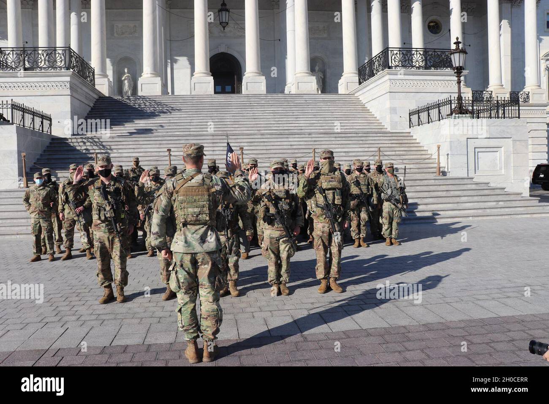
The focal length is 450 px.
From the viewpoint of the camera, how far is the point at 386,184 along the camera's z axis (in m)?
10.8

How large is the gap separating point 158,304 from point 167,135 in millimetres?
13636

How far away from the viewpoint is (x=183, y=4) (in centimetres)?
3328

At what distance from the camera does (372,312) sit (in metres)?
5.59

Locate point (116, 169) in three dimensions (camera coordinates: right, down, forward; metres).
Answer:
(-3.34, -0.69, 9.56)

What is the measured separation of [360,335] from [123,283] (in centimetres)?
345

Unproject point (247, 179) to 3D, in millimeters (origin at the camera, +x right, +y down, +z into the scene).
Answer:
(-298, -243, 4949)

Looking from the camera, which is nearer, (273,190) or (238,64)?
(273,190)

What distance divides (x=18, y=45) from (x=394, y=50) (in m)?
20.5

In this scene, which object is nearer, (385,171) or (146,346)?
(146,346)

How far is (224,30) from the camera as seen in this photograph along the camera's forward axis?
33.0 metres

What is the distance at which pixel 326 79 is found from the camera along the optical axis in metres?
34.7

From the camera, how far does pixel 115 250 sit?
21.3 ft

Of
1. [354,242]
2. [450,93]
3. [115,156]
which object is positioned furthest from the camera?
[450,93]

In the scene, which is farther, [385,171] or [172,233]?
[385,171]

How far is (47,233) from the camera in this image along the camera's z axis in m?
9.55

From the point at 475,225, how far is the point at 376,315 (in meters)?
8.86

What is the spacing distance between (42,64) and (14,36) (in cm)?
577

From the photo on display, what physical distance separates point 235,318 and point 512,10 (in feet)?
124

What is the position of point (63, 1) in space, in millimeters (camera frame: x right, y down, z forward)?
(-11633, -11074, 24938)

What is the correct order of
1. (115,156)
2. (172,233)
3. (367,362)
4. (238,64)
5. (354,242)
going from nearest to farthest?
(367,362) → (172,233) → (354,242) → (115,156) → (238,64)

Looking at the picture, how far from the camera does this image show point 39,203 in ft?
31.5

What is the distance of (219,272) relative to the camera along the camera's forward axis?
457 cm
